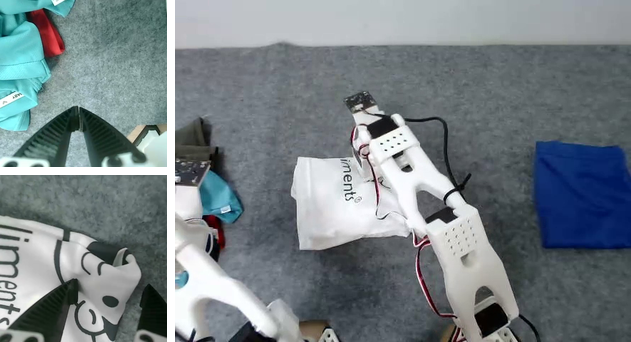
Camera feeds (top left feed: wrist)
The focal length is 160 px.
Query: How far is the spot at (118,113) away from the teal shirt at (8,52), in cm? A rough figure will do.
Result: 15 centimeters
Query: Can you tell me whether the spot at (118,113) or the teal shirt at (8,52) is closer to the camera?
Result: the teal shirt at (8,52)
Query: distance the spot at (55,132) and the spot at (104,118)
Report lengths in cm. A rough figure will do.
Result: 13 centimeters
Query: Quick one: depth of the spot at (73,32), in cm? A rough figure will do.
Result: 18 centimeters
